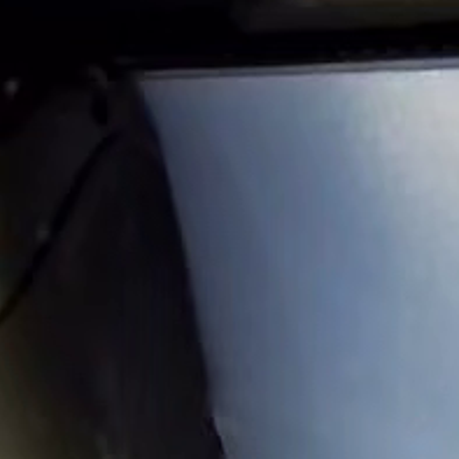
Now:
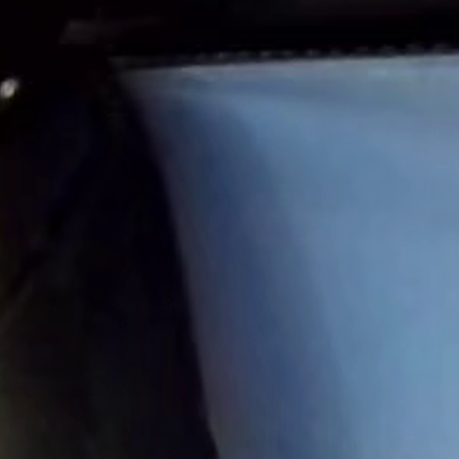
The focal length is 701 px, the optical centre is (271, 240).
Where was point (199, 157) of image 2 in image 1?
moved
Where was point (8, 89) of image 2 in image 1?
on the gripper
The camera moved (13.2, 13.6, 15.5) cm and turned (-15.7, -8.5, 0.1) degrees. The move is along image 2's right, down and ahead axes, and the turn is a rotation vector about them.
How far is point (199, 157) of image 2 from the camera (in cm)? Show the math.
Match in image 1: it moved, so can't triangulate
Estimated depth ≈ 6.8 cm
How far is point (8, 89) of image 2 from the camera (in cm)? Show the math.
Match in image 1: it moves with the camera, so can't triangulate
Estimated depth ≈ 5.2 cm
